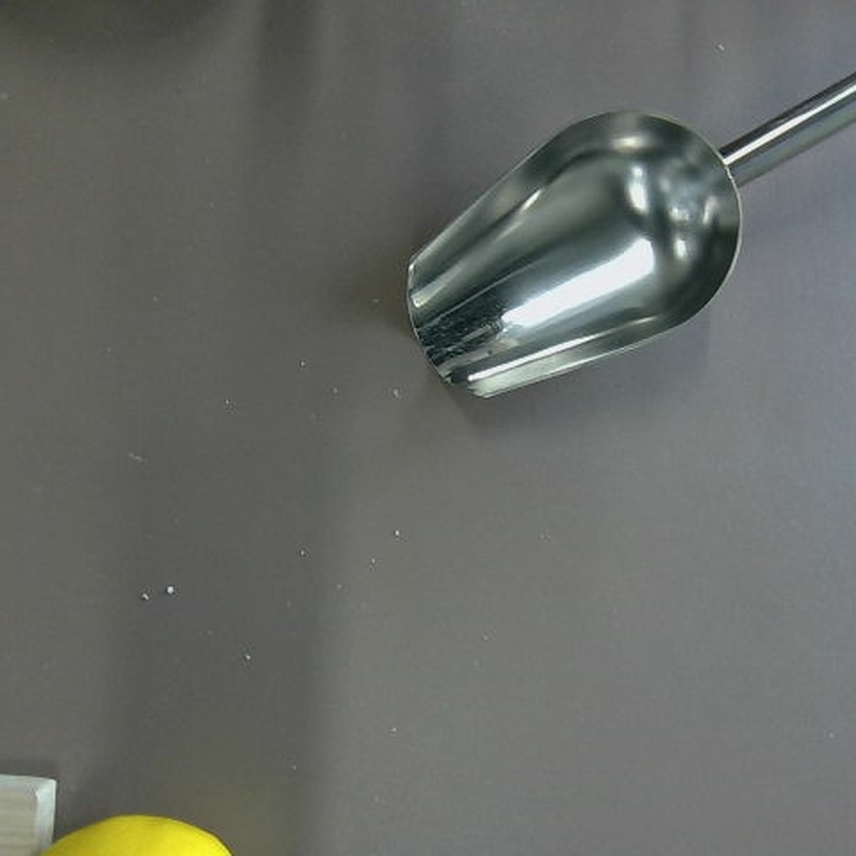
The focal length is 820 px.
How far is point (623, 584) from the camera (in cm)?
37.6
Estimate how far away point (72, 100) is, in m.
0.37
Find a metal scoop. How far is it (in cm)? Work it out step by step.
Position in the image: (576, 248)
Edge pixels: (609, 113), (729, 276)
Span in pixels = √((729 - 609)² + (276 - 113)²) = 202 px
Actual span ≈ 8.5 cm
Distance = focal length · actual span / span in pixels = 820 · 8.5 / 202 = 34.5 cm
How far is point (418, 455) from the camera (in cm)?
37.3
